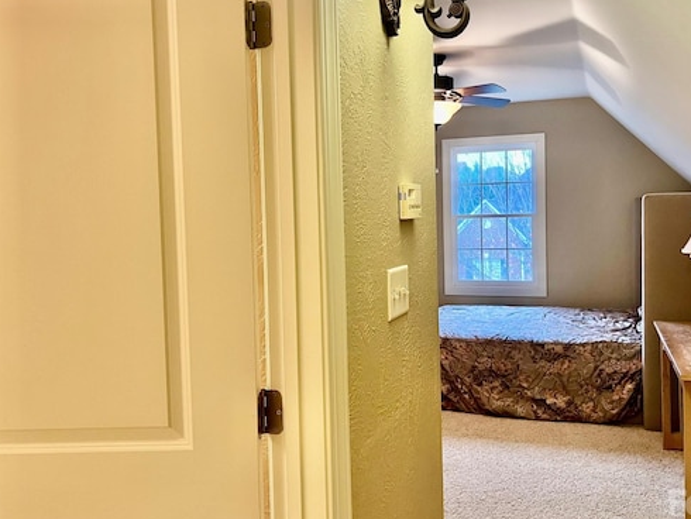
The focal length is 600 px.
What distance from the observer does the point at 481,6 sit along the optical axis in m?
2.97

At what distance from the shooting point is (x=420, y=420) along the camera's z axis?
5.62 ft

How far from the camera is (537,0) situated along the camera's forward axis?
113 inches

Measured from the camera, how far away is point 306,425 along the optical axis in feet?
3.65

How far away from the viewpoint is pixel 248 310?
3.62ft

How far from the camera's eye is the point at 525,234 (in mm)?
5629

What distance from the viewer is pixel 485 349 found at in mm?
4145

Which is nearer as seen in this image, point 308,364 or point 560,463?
point 308,364

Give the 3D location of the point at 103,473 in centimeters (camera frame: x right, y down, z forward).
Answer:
(-44, 39, 114)

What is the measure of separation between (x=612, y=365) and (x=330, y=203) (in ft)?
11.2

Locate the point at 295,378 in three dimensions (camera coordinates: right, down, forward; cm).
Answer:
(-9, 22, 111)

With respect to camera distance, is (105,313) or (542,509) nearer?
(105,313)

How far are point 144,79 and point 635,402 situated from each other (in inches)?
149

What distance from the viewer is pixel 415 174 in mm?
1686

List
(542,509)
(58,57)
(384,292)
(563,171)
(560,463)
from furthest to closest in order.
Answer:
(563,171), (560,463), (542,509), (384,292), (58,57)

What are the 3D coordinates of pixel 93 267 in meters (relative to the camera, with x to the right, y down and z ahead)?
(-0.46, 0.01, 1.12)

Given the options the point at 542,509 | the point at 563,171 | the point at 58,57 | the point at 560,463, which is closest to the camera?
the point at 58,57

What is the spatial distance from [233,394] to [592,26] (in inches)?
110

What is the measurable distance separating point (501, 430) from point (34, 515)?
3.23 m

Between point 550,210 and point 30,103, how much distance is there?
5.05m

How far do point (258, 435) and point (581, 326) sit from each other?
3.78m

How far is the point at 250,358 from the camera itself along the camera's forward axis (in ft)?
3.64

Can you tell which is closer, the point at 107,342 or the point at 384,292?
the point at 107,342
